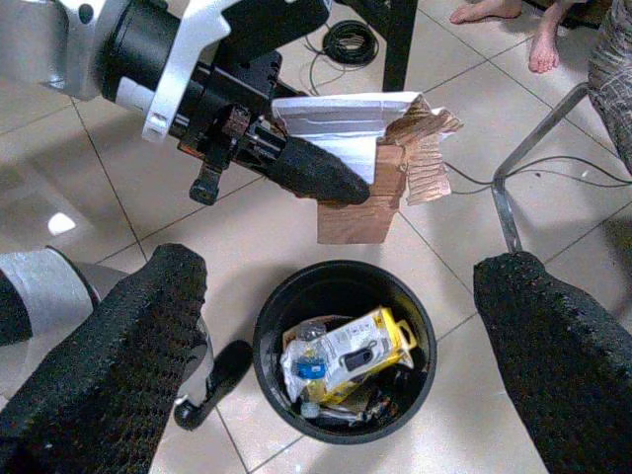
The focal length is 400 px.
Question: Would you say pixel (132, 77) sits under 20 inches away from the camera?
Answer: Yes

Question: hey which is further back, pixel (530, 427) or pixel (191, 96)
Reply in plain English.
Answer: The farther one is pixel (191, 96).

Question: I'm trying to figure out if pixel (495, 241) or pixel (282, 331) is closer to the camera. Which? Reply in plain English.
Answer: Pixel (282, 331) is closest.

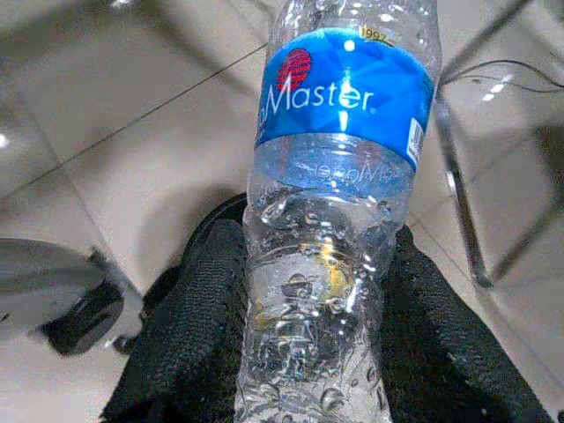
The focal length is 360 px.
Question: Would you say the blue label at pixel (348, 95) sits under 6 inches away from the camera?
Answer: Yes

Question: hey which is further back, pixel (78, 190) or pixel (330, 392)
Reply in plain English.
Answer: The farther one is pixel (78, 190).

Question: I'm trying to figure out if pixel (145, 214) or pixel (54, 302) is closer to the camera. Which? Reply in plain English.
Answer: Pixel (54, 302) is closest.

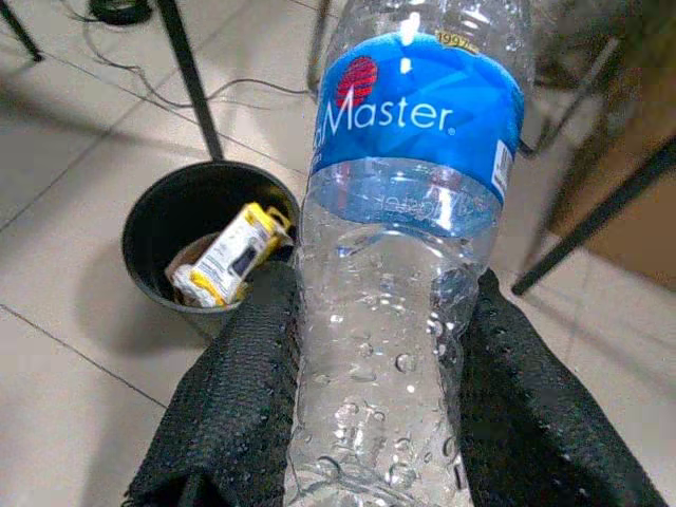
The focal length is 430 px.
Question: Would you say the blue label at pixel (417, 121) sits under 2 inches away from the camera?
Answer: No

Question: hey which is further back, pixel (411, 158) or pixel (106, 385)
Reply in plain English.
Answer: The farther one is pixel (106, 385).

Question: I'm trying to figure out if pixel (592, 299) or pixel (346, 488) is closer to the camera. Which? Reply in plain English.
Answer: Pixel (346, 488) is closest.

